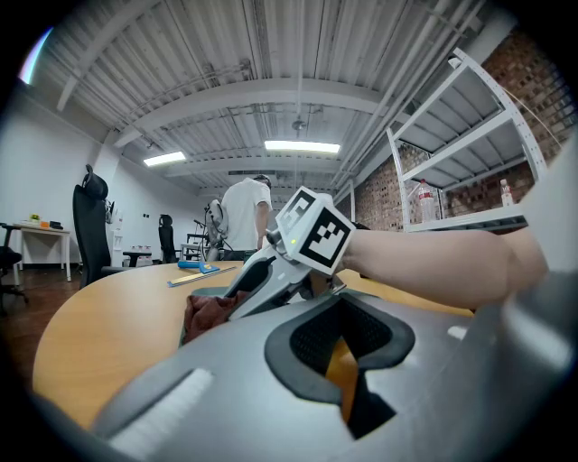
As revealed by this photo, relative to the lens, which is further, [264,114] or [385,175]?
[385,175]

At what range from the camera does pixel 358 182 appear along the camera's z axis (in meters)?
3.191

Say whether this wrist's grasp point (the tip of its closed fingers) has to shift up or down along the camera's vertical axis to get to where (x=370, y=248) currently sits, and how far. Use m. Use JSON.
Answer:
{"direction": "up", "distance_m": 0.028}

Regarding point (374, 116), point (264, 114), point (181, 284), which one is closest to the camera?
point (181, 284)

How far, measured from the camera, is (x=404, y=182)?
88.7cm

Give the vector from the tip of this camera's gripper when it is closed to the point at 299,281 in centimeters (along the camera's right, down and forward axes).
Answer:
(0.1, -0.1, 2.4)

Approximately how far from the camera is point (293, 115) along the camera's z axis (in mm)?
1918

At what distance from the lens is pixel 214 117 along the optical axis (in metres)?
1.858

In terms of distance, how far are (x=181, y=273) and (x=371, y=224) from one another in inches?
123.49

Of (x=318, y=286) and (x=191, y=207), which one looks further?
(x=191, y=207)

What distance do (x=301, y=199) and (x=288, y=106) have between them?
8.222 ft

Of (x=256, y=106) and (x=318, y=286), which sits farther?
(x=256, y=106)

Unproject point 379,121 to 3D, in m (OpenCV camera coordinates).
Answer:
(1.521, -1.870, 1.720)

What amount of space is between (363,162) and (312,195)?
3.600 meters

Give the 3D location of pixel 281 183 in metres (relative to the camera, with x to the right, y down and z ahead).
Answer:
(-0.326, -1.564, 4.436)

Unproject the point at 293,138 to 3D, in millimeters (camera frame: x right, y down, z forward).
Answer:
(42, -1905, 2520)

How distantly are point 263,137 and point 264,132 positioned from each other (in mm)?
144

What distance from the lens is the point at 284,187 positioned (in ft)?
15.090

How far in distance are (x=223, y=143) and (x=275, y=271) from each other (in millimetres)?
3514

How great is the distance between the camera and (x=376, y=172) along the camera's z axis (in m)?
2.527

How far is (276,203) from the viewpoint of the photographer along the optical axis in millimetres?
4627

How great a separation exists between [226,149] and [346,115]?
268.0 centimetres

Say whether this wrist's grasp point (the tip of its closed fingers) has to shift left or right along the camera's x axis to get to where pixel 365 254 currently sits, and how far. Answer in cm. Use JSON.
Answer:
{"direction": "right", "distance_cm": 9.6}

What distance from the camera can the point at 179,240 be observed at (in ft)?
12.449

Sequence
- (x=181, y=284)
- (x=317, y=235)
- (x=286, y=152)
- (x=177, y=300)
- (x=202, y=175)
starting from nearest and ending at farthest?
(x=317, y=235) → (x=177, y=300) → (x=181, y=284) → (x=286, y=152) → (x=202, y=175)

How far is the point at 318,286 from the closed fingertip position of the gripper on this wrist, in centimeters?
4.8

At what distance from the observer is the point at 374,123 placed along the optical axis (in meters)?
1.800
